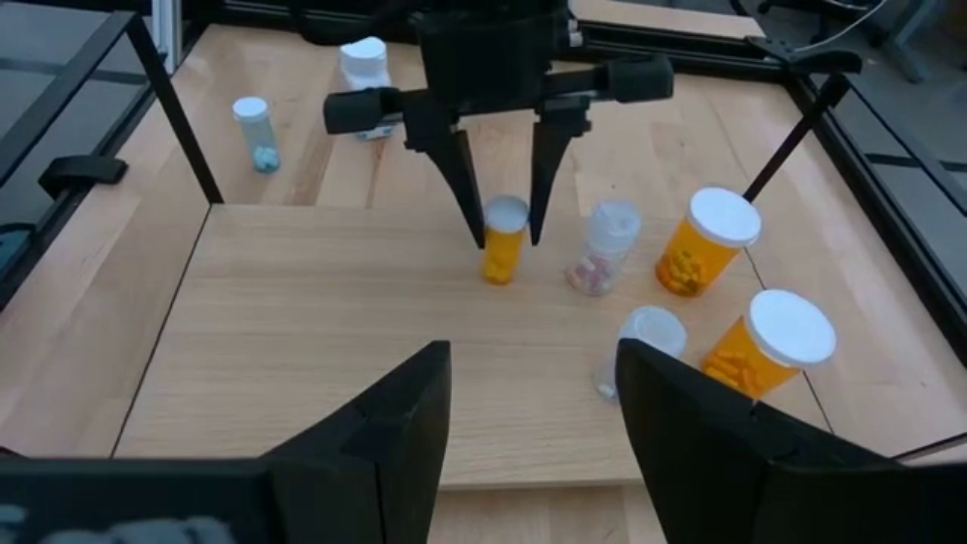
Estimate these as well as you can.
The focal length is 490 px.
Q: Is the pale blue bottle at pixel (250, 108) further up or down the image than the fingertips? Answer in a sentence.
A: The pale blue bottle at pixel (250, 108) is further up in the image.
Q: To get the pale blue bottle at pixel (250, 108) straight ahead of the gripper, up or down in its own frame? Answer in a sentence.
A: To aim directly at the pale blue bottle at pixel (250, 108), the end effector must shift, in its own frame, up.
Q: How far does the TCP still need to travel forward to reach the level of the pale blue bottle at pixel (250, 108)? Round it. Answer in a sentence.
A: The pale blue bottle at pixel (250, 108) lies ahead of the gripper tips, along the gripper axis, by 32 cm.
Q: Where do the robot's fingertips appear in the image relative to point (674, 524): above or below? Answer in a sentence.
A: The robot's fingertips appear above point (674, 524) in the image.
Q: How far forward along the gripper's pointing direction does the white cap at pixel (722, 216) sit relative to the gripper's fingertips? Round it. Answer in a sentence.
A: Projected onto the approach axis, the distance from the fingertips to the white cap at pixel (722, 216) comes to 20 cm.
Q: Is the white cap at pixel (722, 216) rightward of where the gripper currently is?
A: Yep.
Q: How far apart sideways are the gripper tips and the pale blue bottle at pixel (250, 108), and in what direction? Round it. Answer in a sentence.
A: The sideways correction needed to align the end effector with the pale blue bottle at pixel (250, 108) is 20 cm left.
